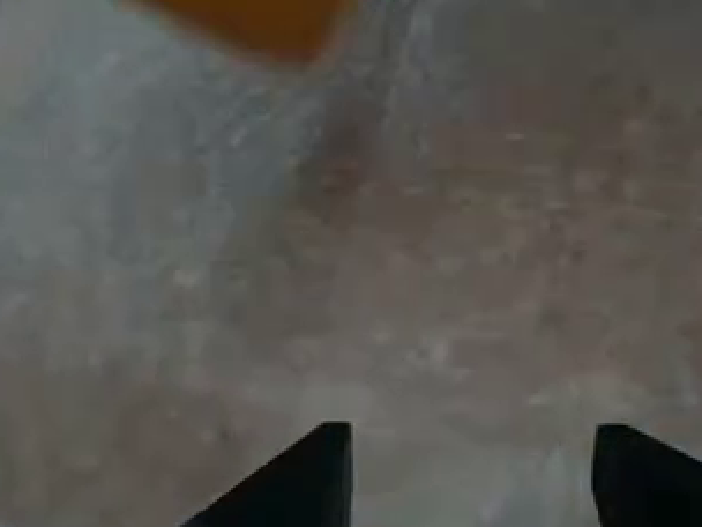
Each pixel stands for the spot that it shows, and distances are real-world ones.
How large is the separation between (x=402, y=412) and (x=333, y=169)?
0.208 feet

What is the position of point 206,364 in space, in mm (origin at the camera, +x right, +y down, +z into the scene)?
(-29, 20, 151)

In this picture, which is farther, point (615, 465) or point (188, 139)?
point (188, 139)

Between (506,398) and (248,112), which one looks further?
(248,112)

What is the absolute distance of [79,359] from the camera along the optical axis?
0.157 m

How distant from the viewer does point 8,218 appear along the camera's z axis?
0.607ft

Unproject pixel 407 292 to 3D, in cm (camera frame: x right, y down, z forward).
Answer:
(1.2, 0.6, 15.3)

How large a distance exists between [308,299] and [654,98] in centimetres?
9.3

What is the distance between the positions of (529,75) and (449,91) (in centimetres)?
2.0

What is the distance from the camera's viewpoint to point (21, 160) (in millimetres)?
196

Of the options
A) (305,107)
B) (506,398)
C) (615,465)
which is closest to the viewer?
(615,465)

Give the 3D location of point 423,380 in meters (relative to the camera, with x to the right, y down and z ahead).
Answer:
(0.014, 0.022, 0.141)

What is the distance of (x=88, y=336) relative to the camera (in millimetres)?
160

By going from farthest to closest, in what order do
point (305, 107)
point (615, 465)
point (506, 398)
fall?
point (305, 107)
point (506, 398)
point (615, 465)

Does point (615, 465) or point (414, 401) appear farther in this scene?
point (414, 401)

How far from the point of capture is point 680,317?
14.0cm

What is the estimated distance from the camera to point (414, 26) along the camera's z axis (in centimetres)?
19.9

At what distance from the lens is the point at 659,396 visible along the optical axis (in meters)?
0.132

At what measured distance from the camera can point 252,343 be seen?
0.152 meters

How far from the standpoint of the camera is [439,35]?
0.196 meters

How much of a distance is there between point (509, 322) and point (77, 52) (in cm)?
14.6

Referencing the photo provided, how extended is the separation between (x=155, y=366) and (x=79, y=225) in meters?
0.046

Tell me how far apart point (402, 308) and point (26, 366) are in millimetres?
79
